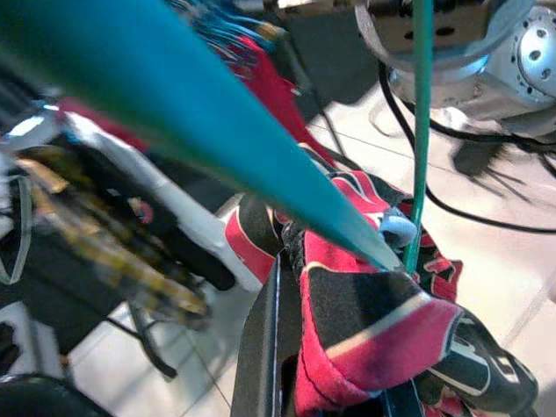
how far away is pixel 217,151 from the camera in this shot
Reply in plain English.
Maybe 8.5 centimetres.
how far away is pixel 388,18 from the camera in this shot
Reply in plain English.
Maybe 17.4 centimetres.
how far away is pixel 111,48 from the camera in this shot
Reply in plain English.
Maybe 7.7 centimetres.
